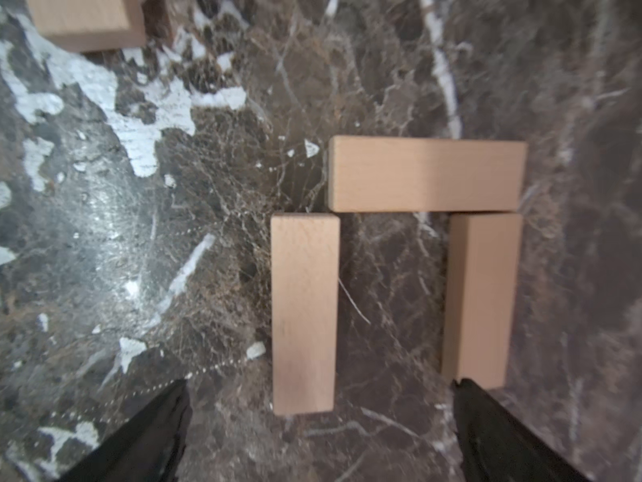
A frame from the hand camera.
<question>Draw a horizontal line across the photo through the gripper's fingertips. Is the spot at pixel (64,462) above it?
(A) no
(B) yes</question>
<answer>A</answer>
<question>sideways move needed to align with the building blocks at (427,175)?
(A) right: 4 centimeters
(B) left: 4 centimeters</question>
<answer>A</answer>
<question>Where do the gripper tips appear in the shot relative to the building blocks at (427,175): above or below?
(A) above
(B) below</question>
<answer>B</answer>
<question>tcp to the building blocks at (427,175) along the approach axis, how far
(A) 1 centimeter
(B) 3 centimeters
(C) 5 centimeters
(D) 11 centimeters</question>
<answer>C</answer>
